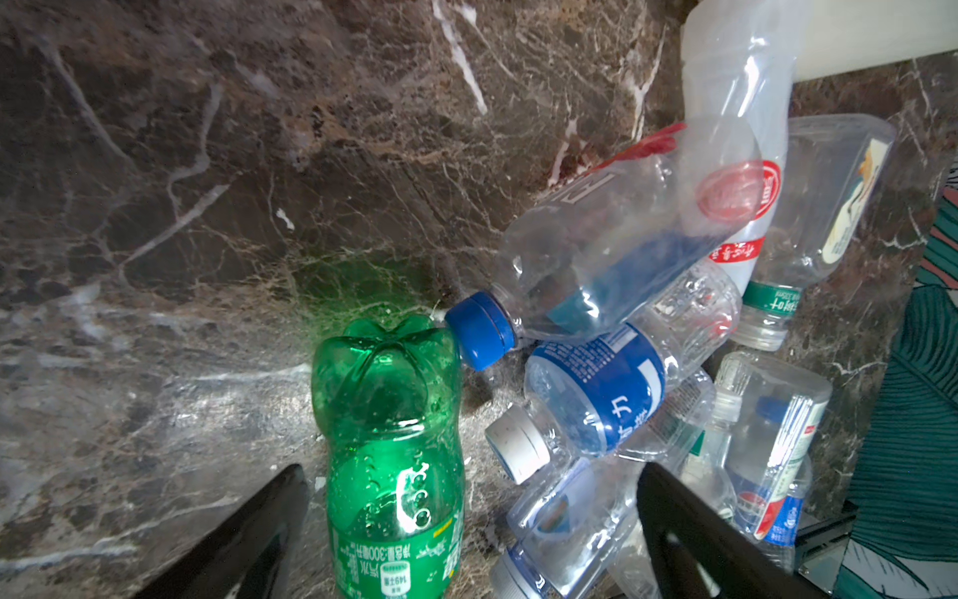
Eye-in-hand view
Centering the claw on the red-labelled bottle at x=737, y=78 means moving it 14.5 centimeters right and 10.2 centimeters up.
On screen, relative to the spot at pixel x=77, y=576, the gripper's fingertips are higher.
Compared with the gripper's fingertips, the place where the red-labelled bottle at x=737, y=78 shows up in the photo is higher.
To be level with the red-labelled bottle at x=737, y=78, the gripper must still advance 14.9 centimeters.
